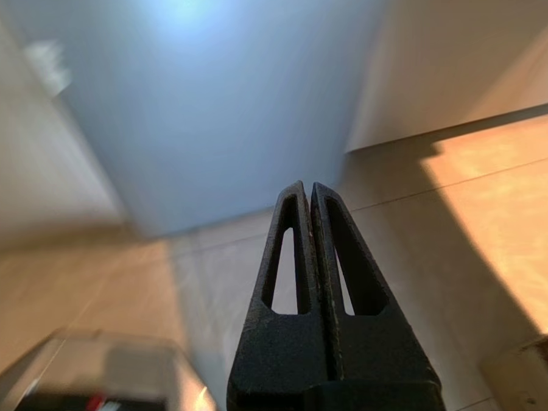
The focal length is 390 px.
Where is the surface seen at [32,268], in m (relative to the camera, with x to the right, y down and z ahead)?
(-0.706, 0.183, 1.146)

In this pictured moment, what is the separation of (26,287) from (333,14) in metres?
1.08

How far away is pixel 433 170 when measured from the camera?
1366 millimetres

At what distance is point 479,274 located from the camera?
1167mm

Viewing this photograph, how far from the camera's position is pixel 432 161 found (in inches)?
54.68

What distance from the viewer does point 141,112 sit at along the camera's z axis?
75.0cm

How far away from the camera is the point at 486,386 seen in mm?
1005

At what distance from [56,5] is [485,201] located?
128.7cm

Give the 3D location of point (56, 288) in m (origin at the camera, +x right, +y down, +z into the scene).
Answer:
(-0.619, 0.237, 1.115)

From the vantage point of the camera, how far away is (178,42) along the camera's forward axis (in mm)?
658

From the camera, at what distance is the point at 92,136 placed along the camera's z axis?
2.488 feet

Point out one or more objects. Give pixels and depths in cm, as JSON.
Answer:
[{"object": "cream floor tiles", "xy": [523, 219], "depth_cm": 127.2}]

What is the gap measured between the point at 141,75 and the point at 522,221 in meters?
1.22

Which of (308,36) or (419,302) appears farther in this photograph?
(419,302)

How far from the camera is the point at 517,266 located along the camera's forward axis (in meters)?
1.18

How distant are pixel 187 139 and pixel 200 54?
21.0cm

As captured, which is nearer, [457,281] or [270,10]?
[270,10]

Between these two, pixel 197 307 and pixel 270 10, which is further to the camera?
pixel 197 307
